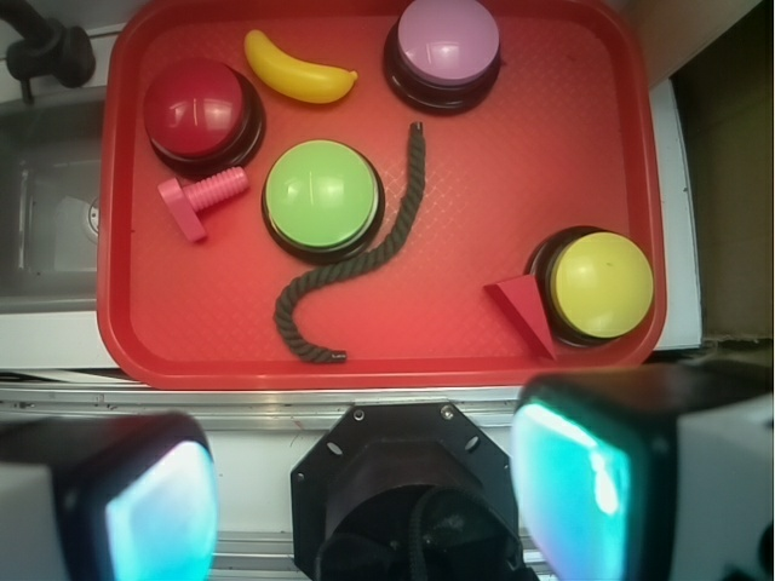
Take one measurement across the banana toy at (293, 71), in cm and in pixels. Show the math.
Real span ≈ 8.0 cm
Edge pixels: (245, 51), (345, 94)
Apparent span = √((345 − 245)² + (94 − 51)²) = 109 px
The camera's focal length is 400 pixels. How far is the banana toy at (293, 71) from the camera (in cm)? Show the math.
Distance from the camera = focal length × real span / apparent span = 400 × 8.0 / 109 = 29.4 cm
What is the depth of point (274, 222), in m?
0.263
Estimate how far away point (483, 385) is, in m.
0.282
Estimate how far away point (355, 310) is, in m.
0.288
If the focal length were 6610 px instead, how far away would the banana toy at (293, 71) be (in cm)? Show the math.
Distance from the camera = focal length × real span / apparent span = 6610 × 8.0 / 109 = 485.1 cm
